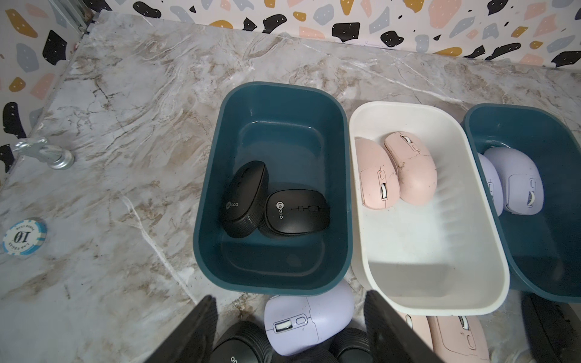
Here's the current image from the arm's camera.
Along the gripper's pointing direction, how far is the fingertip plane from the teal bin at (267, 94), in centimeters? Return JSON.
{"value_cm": 25}
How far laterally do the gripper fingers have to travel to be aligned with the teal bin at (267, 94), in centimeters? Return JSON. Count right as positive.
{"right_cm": -3}
